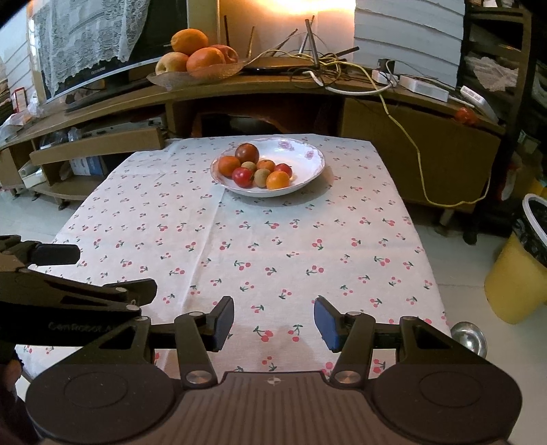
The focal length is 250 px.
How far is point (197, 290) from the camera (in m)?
0.259
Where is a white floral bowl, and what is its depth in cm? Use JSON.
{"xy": [306, 161], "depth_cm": 41.7}
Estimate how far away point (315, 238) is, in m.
0.308
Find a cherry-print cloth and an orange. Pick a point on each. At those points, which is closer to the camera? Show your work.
Cherry-print cloth: at (342, 240), depth ≈ 30.2 cm
Orange: at (278, 179), depth ≈ 35.0 cm
Comparison: 30.2 < 35.0
Answer: cherry-print cloth
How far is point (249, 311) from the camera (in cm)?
24.0
